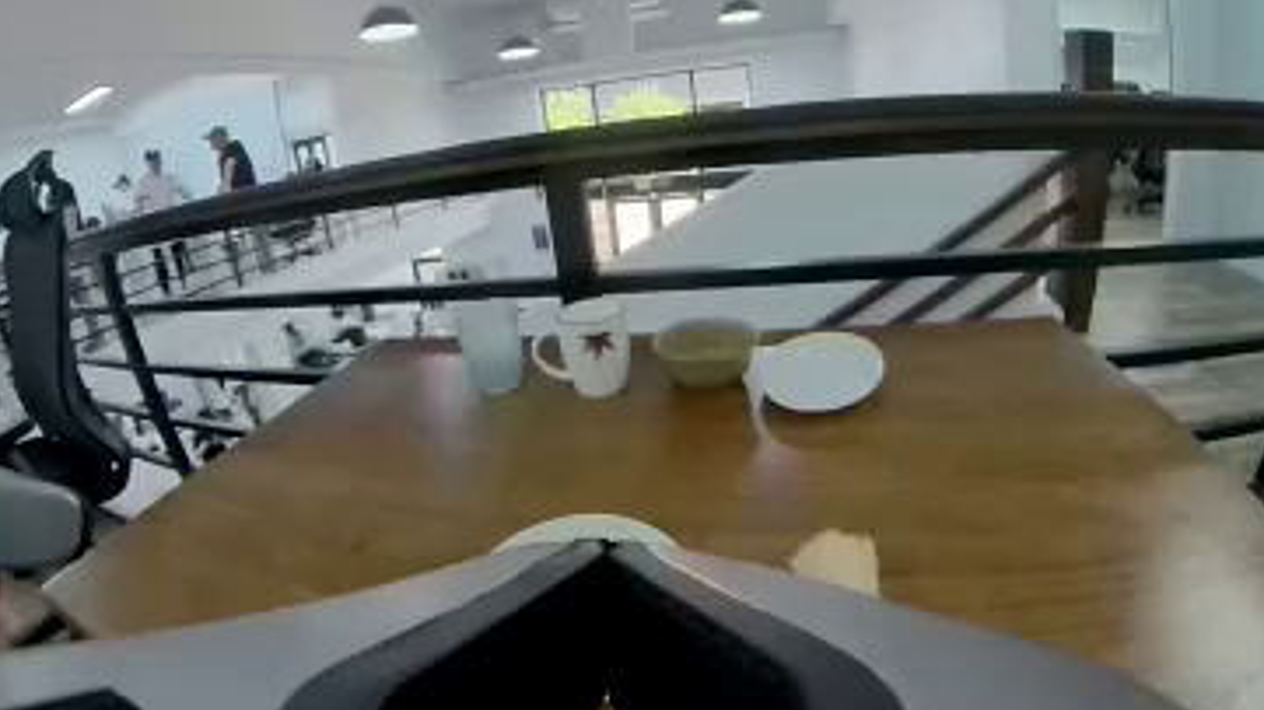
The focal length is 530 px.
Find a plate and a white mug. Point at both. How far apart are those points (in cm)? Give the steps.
Plate: pixel (821, 372), depth ≈ 54.8 cm
White mug: pixel (596, 334), depth ≈ 54.1 cm
Offset across the image ≈ 24.4 cm
Depth offset = 54.8 - 54.1 = 0.7 cm
Distance = √(offset across the image² + depth offset²) = √(24.4² + 0.7²) = 24.4 cm
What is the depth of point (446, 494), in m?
0.438
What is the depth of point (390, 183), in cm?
80.0
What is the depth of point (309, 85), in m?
4.090
